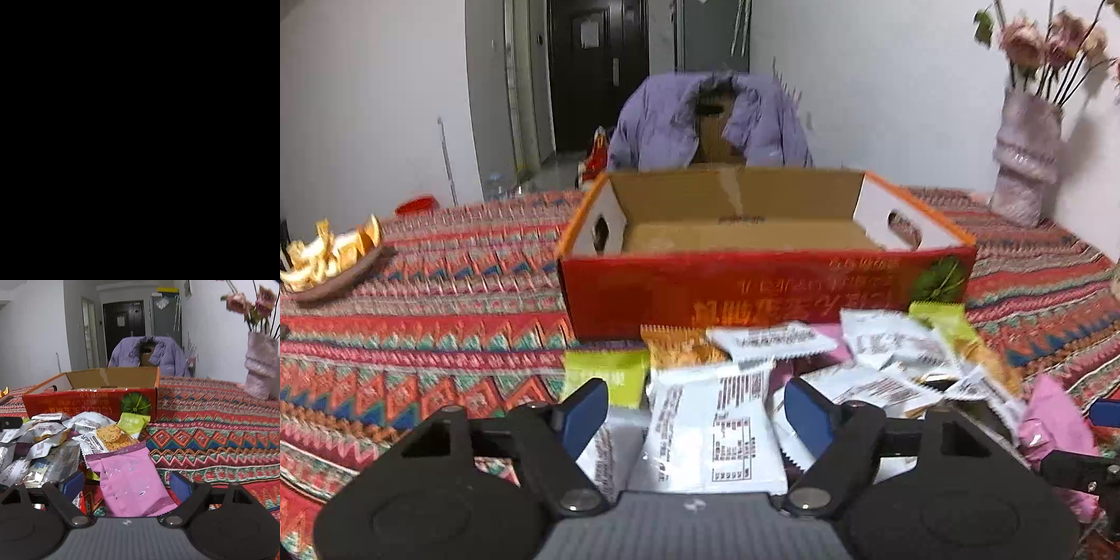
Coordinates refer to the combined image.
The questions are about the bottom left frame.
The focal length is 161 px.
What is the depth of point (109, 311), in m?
3.554
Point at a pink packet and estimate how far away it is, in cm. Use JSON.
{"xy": [132, 480], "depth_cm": 15.9}
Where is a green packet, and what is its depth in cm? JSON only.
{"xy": [132, 422], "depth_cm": 27.1}
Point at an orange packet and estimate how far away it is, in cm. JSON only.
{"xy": [112, 437], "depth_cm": 20.9}
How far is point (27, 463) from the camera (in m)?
0.207
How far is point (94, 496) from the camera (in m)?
0.173
